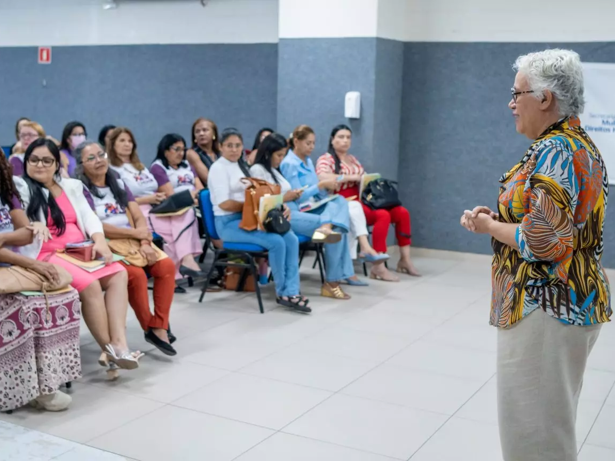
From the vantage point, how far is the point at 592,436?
3.17 meters

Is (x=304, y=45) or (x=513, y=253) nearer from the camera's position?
(x=513, y=253)

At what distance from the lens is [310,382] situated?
3.68 m

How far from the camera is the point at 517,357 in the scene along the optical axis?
1969 millimetres

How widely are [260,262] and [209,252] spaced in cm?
160

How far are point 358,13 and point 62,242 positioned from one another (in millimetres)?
3697

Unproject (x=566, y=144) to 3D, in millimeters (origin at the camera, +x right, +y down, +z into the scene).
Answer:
(645, -214, 1891)

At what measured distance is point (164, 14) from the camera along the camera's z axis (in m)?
8.35

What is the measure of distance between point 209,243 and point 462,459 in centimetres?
348

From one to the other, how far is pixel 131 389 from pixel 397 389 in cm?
128

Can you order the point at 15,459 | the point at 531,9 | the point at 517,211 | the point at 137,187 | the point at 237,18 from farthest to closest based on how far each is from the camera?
the point at 237,18 > the point at 531,9 > the point at 137,187 > the point at 15,459 > the point at 517,211

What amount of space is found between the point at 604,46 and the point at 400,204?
212 centimetres

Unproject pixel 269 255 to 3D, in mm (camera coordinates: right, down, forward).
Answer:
(-257, 170, 5013)

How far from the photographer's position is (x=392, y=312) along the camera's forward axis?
5.09 metres

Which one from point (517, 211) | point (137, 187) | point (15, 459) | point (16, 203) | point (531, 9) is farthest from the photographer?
point (531, 9)

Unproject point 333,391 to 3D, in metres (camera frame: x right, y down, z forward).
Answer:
(0.12, 0.77, 3.58)

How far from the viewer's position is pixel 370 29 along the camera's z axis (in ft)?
21.0

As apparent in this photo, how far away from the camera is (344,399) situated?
3.48m

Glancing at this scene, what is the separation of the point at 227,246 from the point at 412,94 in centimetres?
284

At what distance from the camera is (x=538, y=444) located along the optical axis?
77.9 inches

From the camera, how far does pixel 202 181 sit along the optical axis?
20.2 feet

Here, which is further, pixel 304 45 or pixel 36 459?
pixel 304 45

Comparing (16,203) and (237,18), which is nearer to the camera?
(16,203)
